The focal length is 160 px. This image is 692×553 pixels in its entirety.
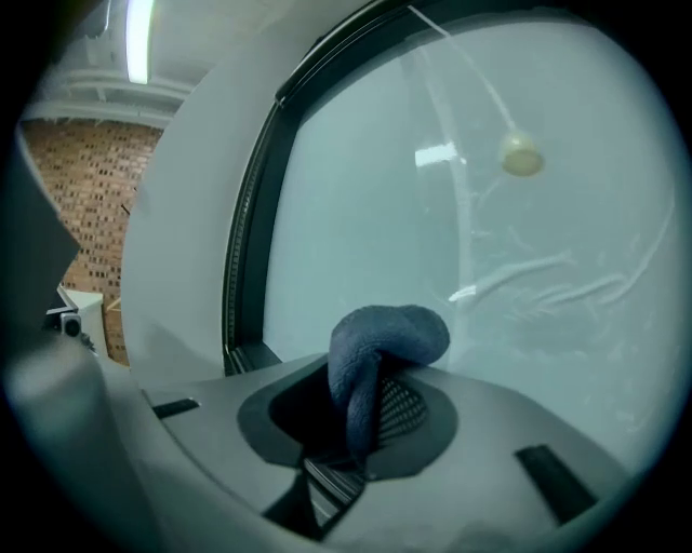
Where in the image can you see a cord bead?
(522, 156)

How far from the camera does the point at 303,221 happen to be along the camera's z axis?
0.945ft

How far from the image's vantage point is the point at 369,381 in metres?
0.081

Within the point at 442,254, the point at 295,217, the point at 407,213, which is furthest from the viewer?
the point at 295,217

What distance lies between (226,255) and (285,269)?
20.7 centimetres

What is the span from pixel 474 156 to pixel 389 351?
0.176m

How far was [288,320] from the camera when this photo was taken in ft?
0.966

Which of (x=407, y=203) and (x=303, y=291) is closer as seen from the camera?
(x=407, y=203)

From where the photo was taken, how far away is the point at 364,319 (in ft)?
0.274

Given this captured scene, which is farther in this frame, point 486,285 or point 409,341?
point 486,285

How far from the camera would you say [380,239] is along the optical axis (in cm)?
17.2

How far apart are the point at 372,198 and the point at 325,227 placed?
8.6cm

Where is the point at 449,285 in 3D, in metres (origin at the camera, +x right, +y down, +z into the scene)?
(0.085, 0.009, 0.122)

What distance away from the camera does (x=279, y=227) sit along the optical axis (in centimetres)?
36.4

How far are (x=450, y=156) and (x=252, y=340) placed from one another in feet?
1.664

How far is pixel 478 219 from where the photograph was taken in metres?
0.107

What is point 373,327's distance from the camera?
8.0 cm

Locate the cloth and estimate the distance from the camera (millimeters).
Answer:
(372, 350), 77 millimeters

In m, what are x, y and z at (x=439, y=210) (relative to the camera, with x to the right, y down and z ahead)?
(0.083, -0.058, 0.130)
